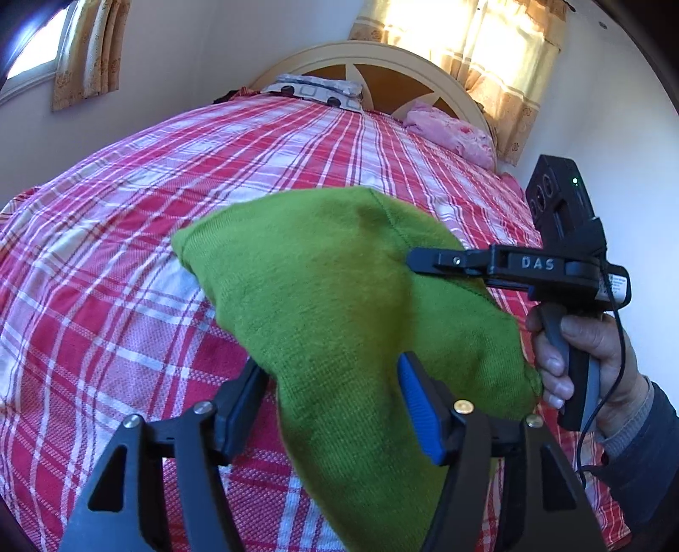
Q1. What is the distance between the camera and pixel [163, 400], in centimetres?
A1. roughly 12.5 centimetres

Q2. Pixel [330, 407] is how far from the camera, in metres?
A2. roughly 0.097 metres

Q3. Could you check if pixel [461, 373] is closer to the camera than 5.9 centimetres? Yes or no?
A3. no

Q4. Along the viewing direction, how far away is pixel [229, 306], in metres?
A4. roughly 0.122 metres

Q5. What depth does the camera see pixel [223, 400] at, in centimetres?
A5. roughly 7.7 centimetres

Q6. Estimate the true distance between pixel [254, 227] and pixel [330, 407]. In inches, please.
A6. roughly 4.5 inches

